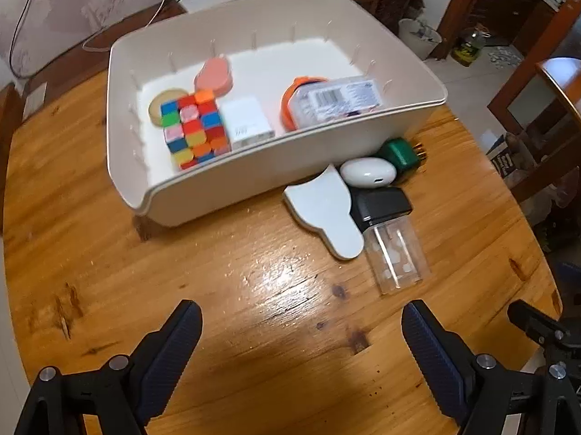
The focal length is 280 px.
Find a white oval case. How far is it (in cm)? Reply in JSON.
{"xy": [367, 171], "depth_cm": 24.8}
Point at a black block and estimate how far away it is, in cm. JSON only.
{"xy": [383, 203], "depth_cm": 25.0}
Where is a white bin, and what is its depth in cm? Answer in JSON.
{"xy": [280, 160], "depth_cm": 21.5}
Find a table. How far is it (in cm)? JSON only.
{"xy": [207, 288], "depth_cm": 23.4}
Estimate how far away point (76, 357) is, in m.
0.194
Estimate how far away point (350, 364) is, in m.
0.222
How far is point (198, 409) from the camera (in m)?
0.197
